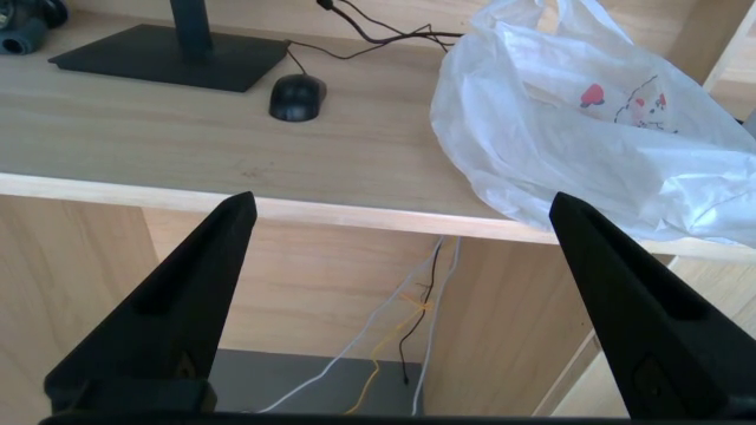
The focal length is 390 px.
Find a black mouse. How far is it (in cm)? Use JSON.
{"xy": [298, 95], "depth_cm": 39.7}
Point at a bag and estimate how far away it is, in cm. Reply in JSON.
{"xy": [571, 116], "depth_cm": 24.8}
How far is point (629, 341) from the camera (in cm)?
8.9
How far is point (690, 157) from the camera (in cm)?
19.0
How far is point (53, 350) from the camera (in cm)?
70.8
